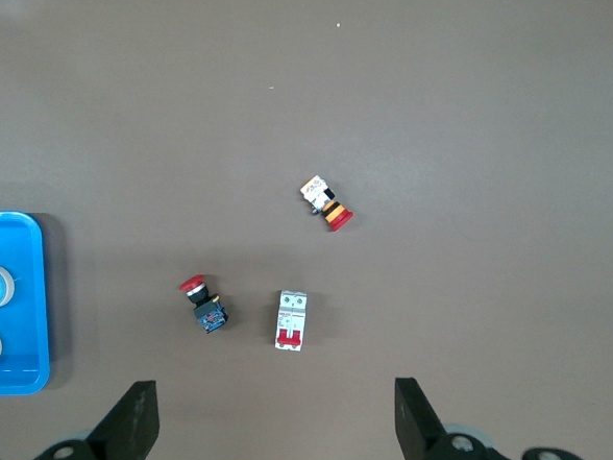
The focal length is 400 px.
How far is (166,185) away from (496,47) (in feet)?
1.657

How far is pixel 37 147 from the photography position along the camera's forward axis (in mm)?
570

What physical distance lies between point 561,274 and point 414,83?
0.352 metres

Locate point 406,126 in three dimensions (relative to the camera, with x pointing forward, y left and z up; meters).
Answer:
(0.575, -0.141, 0.146)

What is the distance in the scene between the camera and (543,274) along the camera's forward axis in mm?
590

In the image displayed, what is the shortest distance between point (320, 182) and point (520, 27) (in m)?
0.355

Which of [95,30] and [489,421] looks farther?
[489,421]

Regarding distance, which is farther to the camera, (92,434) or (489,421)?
(489,421)

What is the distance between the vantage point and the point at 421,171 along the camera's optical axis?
1.903ft

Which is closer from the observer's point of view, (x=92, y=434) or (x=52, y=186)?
(x=92, y=434)

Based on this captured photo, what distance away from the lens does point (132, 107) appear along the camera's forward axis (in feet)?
1.865

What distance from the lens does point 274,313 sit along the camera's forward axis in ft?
1.933

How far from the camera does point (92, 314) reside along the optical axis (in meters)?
0.586

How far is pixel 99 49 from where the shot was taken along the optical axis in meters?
0.563

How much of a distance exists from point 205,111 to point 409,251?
35.3cm

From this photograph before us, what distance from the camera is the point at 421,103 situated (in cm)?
57.3

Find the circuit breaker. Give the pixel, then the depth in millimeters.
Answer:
(291, 320), 526 millimeters

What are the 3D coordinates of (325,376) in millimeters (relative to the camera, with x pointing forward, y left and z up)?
(597, -29, -218)
